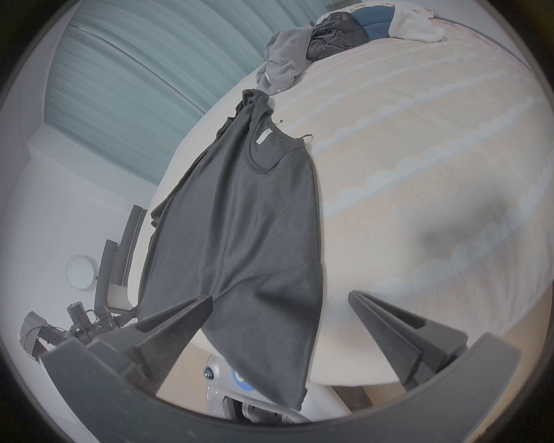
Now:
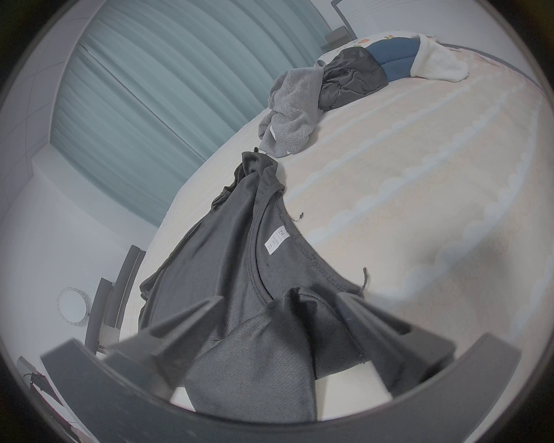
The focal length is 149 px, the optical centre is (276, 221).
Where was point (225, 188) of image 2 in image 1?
[228, 118]
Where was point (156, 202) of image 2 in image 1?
[156, 160]
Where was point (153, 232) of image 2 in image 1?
[154, 188]
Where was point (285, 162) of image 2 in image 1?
[275, 96]
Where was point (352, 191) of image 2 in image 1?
[314, 103]
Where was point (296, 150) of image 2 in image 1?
[284, 88]
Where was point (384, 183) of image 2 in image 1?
[334, 96]
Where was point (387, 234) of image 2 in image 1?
[328, 117]
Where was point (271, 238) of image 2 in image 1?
[260, 136]
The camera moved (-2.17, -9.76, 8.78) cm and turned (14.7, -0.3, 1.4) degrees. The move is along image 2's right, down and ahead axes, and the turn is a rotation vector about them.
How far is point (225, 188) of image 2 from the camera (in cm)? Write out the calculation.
Same point in image 1: (228, 118)
Lens distortion: too large to triangulate
Depth ≈ 28.3 cm
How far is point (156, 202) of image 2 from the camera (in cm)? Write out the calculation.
Same point in image 1: (156, 160)
Lens distortion: too large to triangulate
Depth ≈ 173.6 cm
